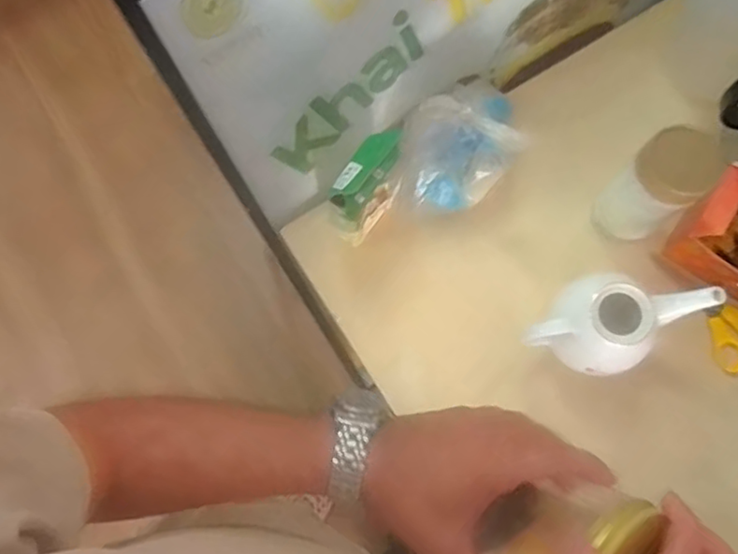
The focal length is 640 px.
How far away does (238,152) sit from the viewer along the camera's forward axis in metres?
0.605

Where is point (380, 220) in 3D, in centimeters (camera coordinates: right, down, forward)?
(1.2, -6.1, 68.7)

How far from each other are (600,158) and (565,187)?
5.4cm

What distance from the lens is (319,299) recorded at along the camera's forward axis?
67.6 cm

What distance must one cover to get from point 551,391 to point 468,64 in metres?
0.358

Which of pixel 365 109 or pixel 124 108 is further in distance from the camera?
pixel 124 108

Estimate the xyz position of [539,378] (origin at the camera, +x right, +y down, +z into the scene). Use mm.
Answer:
(177, 106, 665)

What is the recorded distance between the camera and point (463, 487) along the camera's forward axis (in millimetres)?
396

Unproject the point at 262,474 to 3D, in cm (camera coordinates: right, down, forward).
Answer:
(-6.6, 12.3, 39.8)

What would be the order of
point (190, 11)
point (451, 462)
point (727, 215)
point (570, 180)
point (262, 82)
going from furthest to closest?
point (570, 180), point (727, 215), point (262, 82), point (190, 11), point (451, 462)

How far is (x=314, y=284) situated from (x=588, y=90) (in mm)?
389

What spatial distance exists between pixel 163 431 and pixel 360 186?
280mm

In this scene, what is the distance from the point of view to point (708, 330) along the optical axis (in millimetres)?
665

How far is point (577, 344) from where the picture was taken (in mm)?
579

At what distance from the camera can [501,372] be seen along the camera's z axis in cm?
64.4

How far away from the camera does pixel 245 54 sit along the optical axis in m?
0.525

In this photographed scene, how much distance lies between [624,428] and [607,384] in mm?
49

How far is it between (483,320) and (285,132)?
27.4 centimetres

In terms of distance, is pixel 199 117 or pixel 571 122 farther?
pixel 571 122

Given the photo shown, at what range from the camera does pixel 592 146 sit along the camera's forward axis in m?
0.727

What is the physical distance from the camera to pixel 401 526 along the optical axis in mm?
393

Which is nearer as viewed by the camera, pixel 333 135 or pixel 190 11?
pixel 190 11

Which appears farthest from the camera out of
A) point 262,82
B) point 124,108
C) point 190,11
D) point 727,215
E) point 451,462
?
point 124,108
